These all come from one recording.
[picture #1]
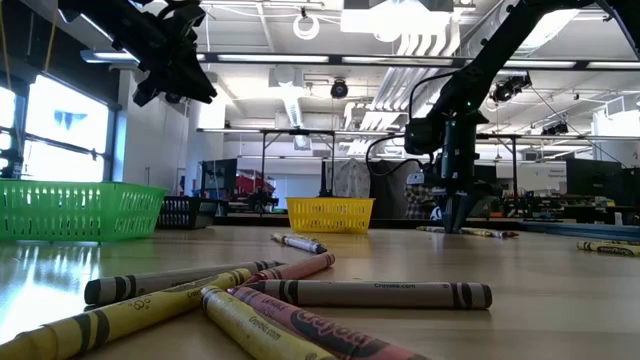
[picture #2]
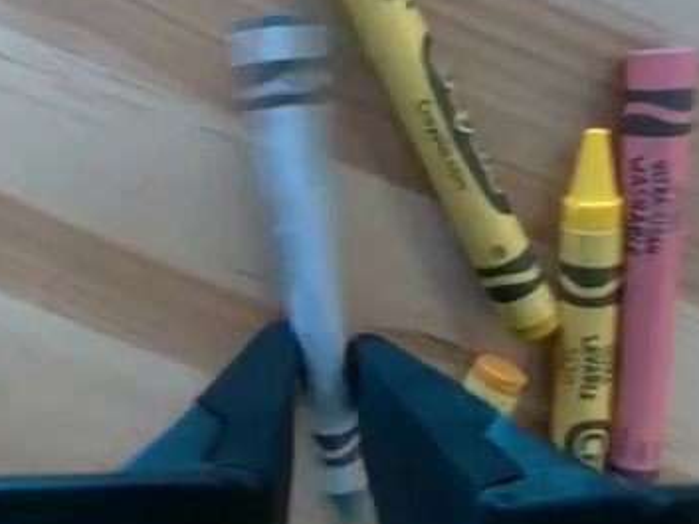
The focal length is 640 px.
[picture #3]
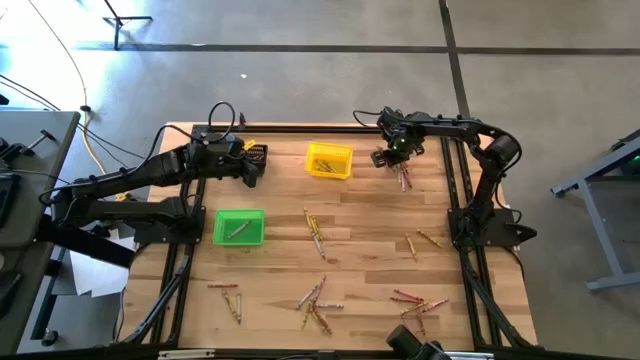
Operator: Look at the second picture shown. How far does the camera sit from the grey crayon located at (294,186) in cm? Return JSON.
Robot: {"result_cm": 8.8}
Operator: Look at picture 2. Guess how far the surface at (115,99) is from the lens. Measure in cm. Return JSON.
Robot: {"result_cm": 8.7}
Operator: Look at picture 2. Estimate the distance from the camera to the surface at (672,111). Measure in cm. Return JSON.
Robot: {"result_cm": 8.7}
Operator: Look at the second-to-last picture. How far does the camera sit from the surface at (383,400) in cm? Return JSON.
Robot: {"result_cm": 8.7}
